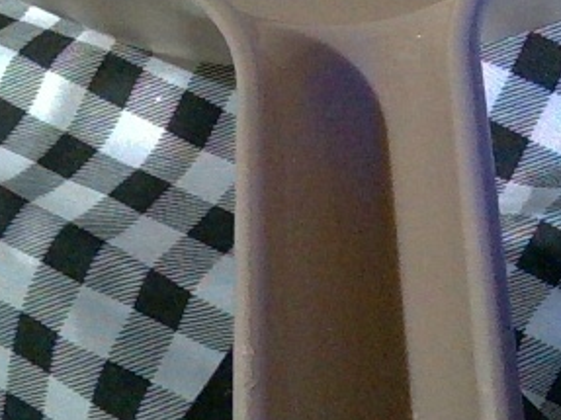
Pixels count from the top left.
<question>dist the surface at (73, 194) to the surface at (354, 235)? Round it.</question>
<answer>roughly 9cm</answer>
<question>At what distance from the camera does the surface at (63, 102) appear? Round it.</question>
<answer>17cm.</answer>
<question>Does the gap between the lens and the surface at (73, 194) exceed 8cm? Answer yes or no.</question>
<answer>yes</answer>
<question>Give the depth of the surface at (354, 235) relative to the camera. Round it.</question>
<answer>9cm or so.</answer>
<question>What's the camera depth reading for the surface at (114, 340)? Round it.</question>
<answer>Around 15cm.</answer>
<question>How far off is the surface at (114, 340) from the surface at (63, 102)? Round it.</question>
<answer>6cm</answer>
<question>How much more distant than the surface at (237, 397) is the surface at (28, 270)? Round it.</question>
<answer>About 8cm.</answer>
<question>Could you estimate how far the surface at (421, 153) is from the camera? Round it.</question>
<answer>Looks like 9cm.</answer>
